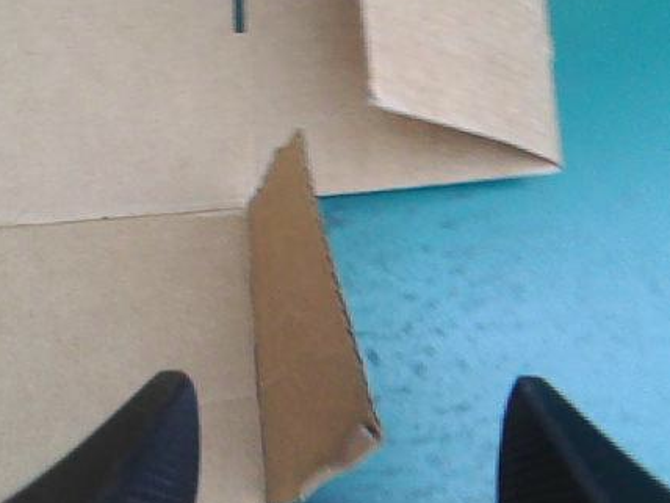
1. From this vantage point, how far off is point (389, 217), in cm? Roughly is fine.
About 26 centimetres
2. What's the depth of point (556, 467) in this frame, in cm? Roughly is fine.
About 10 centimetres
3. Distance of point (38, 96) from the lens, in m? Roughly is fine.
About 0.25 metres
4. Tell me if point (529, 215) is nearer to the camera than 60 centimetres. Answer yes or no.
Yes
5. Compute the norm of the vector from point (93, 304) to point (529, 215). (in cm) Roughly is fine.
About 15 centimetres
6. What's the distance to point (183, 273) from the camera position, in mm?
About 247 millimetres
